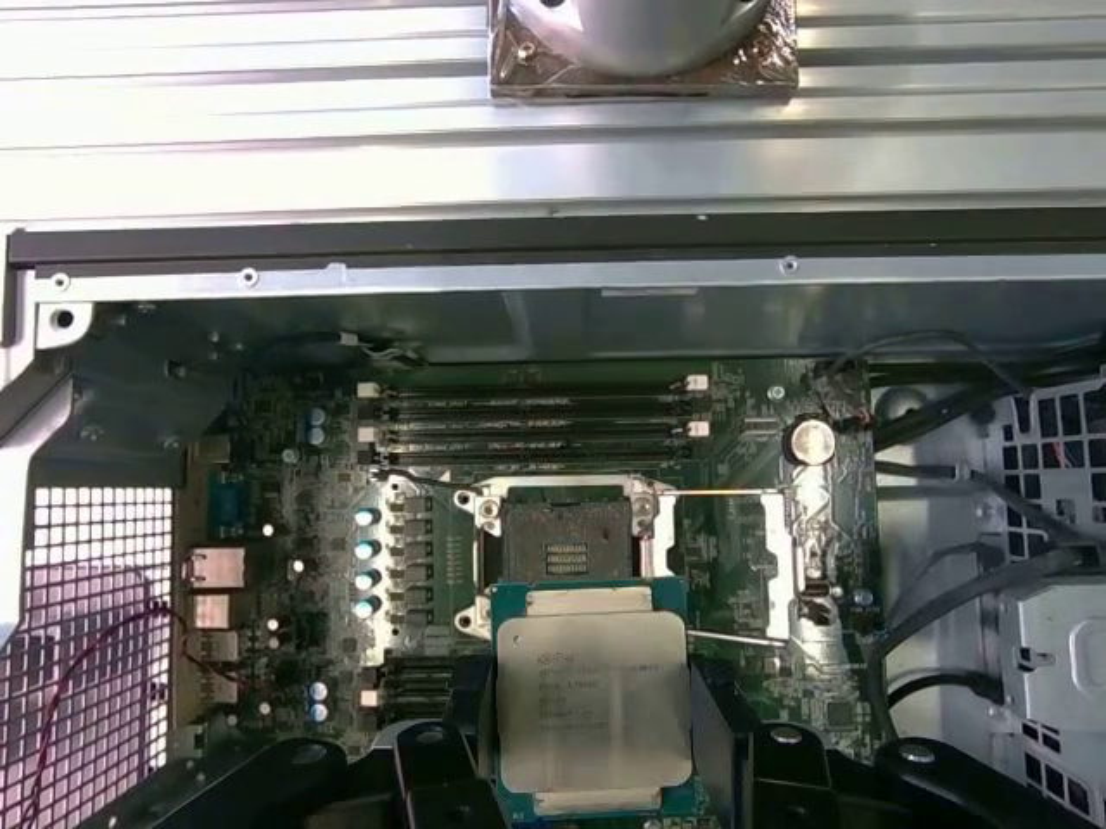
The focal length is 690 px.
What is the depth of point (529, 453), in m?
0.32
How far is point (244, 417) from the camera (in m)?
0.32
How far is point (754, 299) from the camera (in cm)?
22.6
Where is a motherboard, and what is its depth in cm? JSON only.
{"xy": [382, 493], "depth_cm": 31.8}
